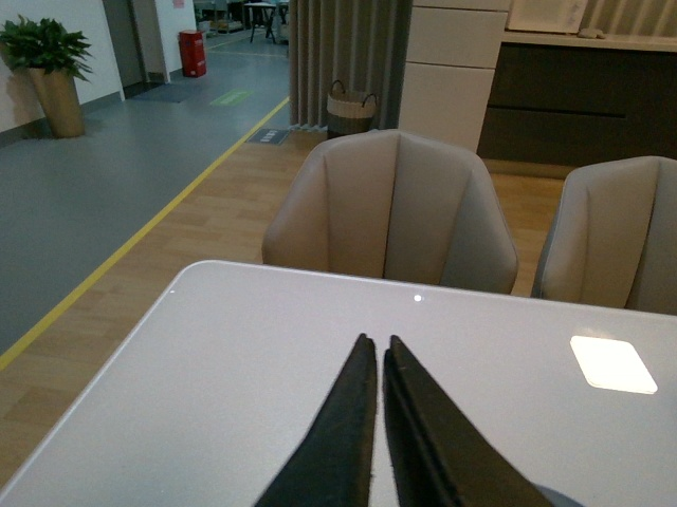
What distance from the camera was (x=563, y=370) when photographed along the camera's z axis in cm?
56.0

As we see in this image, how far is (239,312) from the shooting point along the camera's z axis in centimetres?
64.5

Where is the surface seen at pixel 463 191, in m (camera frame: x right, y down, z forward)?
(0.235, -0.126, 0.787)

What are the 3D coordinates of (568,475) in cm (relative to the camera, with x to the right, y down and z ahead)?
(23.7, 22.3, 43.0)

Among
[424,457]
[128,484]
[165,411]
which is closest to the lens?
[424,457]

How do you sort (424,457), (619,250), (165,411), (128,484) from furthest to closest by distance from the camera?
(619,250)
(165,411)
(128,484)
(424,457)

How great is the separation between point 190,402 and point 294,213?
1.323 ft

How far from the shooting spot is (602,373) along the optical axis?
0.556 m

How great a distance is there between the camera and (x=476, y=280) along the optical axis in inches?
30.95

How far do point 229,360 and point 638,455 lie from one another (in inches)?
19.16

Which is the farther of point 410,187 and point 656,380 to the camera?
point 410,187

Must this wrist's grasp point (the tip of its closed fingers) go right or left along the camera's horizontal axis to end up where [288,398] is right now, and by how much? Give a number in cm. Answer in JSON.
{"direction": "left", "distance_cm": 6.9}

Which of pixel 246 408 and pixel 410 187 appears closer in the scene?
pixel 246 408

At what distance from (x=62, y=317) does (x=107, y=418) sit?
146.2cm

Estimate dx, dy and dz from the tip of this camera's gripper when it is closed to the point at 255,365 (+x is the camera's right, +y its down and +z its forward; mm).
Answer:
(-117, 118, 451)

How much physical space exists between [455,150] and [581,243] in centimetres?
28.2

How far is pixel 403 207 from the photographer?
818 mm

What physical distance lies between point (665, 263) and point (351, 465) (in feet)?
3.083

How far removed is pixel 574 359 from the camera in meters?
0.578

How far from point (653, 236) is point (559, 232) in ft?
0.623

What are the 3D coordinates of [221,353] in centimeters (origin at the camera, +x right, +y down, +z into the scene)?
(-15.7, 12.7, 56.9)

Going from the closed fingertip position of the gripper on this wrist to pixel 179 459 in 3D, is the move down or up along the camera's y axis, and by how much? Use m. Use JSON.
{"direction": "down", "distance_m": 0.188}

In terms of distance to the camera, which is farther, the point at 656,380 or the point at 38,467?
the point at 656,380

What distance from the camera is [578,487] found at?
419mm

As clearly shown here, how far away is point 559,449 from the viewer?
0.456 m

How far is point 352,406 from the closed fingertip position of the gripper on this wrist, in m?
0.030

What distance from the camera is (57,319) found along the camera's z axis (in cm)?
166.5
